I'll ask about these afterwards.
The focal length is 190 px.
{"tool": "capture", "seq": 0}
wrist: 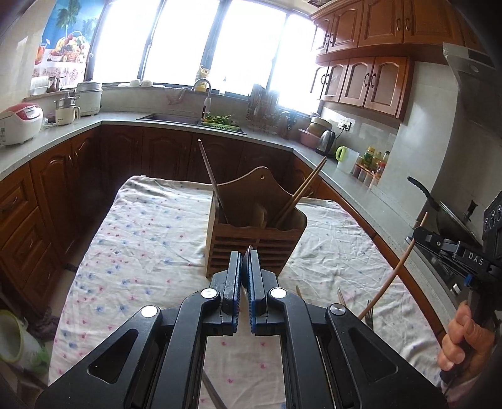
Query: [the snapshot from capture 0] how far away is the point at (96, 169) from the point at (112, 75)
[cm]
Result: Around 117.3 centimetres.
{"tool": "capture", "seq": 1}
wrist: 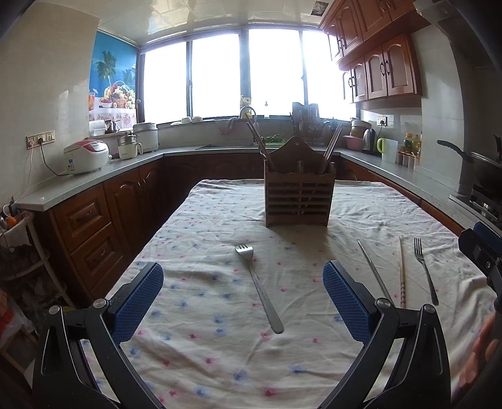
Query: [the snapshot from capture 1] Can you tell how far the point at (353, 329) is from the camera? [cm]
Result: It's about 6.2 centimetres away.
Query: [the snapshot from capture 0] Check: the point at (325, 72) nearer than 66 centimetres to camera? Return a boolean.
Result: false
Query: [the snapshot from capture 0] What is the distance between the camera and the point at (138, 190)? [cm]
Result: The point at (138, 190) sits about 48.3 centimetres away.
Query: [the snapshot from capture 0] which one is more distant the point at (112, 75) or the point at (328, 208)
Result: Looks like the point at (112, 75).
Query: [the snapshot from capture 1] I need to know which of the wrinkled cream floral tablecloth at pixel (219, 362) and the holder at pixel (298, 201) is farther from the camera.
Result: The holder.
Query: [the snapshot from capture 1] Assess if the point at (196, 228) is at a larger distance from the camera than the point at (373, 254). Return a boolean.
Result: true
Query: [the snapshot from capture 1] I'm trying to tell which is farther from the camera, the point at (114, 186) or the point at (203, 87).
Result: The point at (203, 87), by depth.
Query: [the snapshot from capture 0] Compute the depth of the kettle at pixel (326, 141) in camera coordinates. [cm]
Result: About 139.4 centimetres from the camera.
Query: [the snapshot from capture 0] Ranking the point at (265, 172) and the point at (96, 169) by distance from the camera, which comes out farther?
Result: The point at (96, 169) is farther.
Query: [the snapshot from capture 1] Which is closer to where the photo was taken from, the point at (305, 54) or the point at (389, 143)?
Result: The point at (389, 143), it seems.
